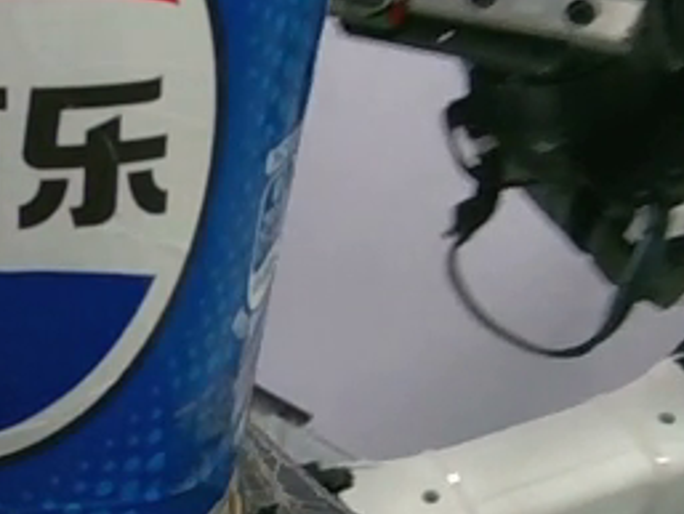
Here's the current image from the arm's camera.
Of the two, pixel (334, 288) and pixel (9, 408), the farther is pixel (334, 288).
The distance from the camera to pixel (195, 510) is 10.5 centimeters.
The camera is separated from pixel (115, 262) by 8.4 centimeters.
